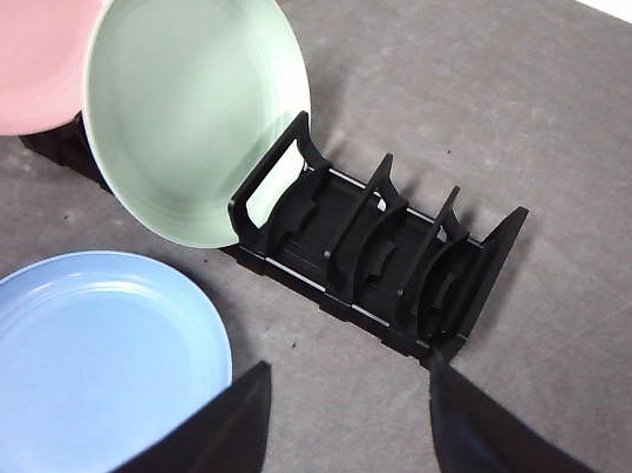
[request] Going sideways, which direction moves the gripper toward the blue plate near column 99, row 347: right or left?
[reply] Left
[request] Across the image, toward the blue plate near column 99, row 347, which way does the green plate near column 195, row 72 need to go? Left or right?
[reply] Left
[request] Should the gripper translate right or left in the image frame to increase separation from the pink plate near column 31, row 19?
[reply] Right
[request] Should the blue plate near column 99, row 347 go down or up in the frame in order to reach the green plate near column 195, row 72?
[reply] Up
